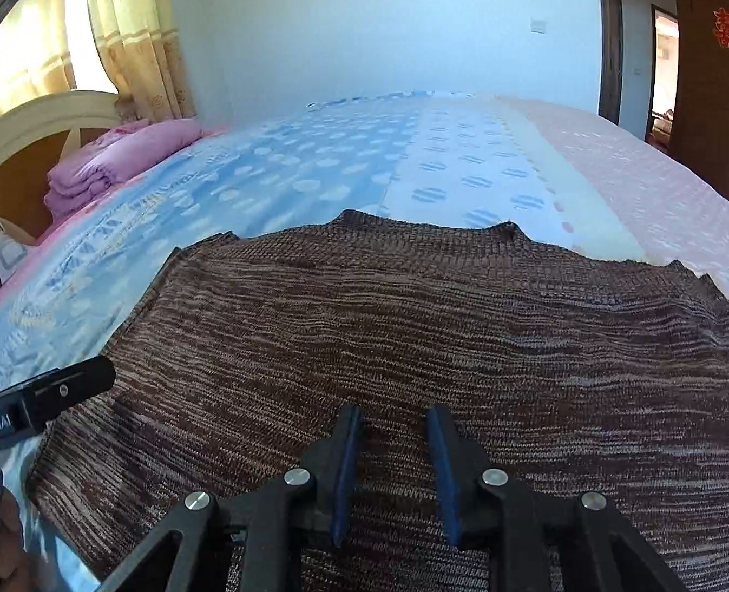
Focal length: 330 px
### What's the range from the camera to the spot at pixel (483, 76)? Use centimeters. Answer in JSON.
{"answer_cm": 159.1}

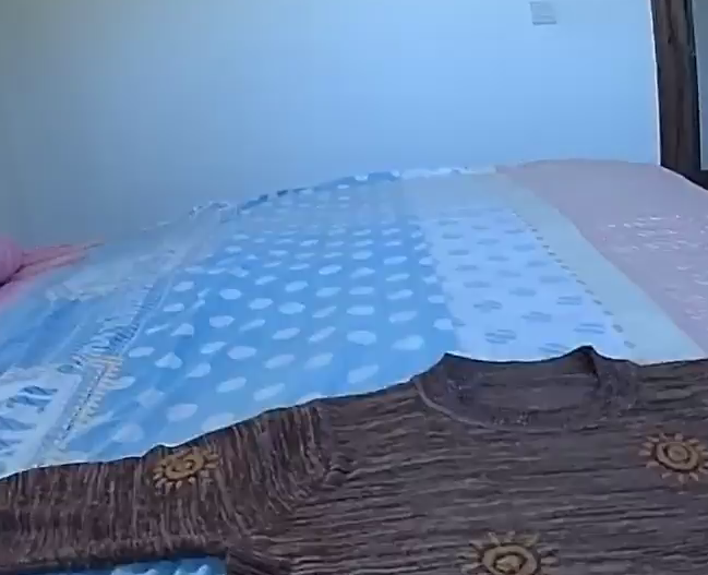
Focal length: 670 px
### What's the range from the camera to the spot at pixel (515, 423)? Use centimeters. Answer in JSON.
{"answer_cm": 48.4}

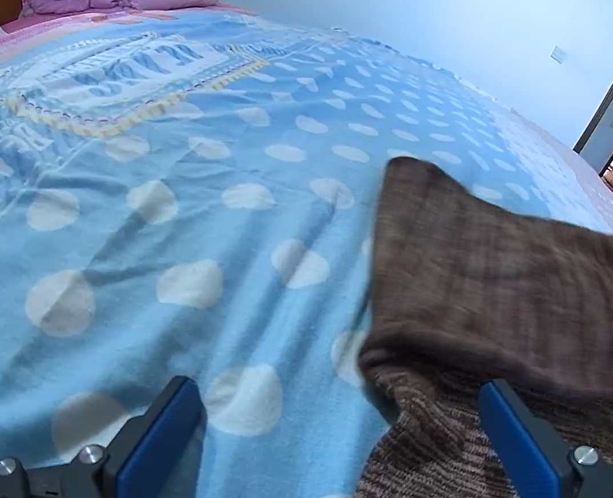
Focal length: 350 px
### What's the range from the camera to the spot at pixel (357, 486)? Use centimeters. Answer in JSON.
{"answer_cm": 9.2}

